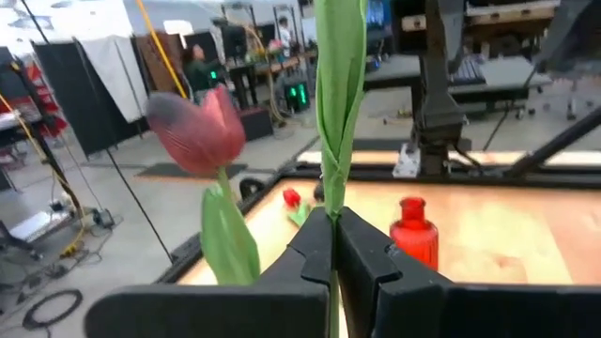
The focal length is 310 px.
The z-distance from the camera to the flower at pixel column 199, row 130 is 14.5 cm.
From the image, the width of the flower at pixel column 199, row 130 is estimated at 4.3 cm.
